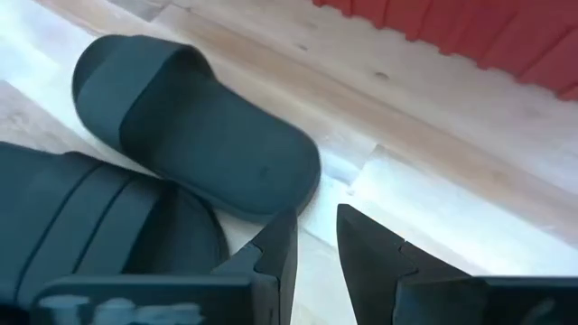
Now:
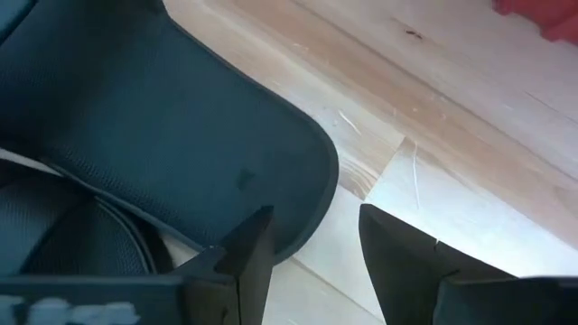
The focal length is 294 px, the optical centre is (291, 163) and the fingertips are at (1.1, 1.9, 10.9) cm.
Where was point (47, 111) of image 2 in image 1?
[148, 136]
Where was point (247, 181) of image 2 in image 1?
[265, 173]
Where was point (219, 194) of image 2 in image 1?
[250, 184]
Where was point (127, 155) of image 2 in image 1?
[194, 162]
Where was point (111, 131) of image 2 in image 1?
[184, 148]
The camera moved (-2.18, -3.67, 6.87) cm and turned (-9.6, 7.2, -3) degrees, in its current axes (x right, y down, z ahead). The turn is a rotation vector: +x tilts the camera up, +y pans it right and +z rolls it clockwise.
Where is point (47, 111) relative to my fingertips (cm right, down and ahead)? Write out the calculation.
Same point in image 1: (148, 136)
Lens distortion: small
Without the rotation = (148, 136) rotated by (9.6, -7.2, 3) degrees = (96, 72)
Shift in x = 96 - 47 = 49 px
Pixels from centre = 96 - 291 = -195 px
Depth = (focal length * move right - pixels from centre * move ahead) / shift = (294 * (-2.18) - (-195) * 6.87) / 49 = (-640.92 - (-1339.65)) / 49 = 698.73 / 49 = 14.3 cm
Right of the camera = (x - centre x) * depth / focal length = (47 - 291) * 14.3 / 294 = -11.9 cm
Down from the camera = (y - centre y) * depth / focal length = (111 - 163) * 14.3 / 294 = -2.5 cm
Offset = (right, down, depth) - fingertips = (-11.9, -2.5, 14.3) - (1.1, 1.9, 10.9) = (-13.0, -4.4, 3.4) cm
Would the fingertips close on that exact spot? no
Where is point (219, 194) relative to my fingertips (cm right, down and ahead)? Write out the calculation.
Same point in image 1: (250, 184)
Lens distortion: small
Without the rotation = (250, 184) rotated by (9.6, -7.2, 3) degrees = (211, 131)
Shift in y = 131 - 194 = -63 px
Pixels from centre = 131 - 163 = -32 px
Depth = (focal length * move down - pixels from centre * move ahead) / shift = (294 * (-3.67) - (-32) * 6.87) / (-63) = (-1078.98 - (-219.84)) / (-63) = -859.14 / (-63) = 13.6 cm
Right of the camera = (x - centre x) * depth / focal length = (219 - 291) * 13.6 / 294 = -3.3 cm
Down from the camera = (y - centre y) * depth / focal length = (194 - 163) * 13.6 / 294 = 1.4 cm
Offset = (right, down, depth) - fingertips = (-3.3, 1.4, 13.6) - (1.1, 1.9, 10.9) = (-4.4, -0.5, 2.7) cm
Would the fingertips close on that exact spot? no
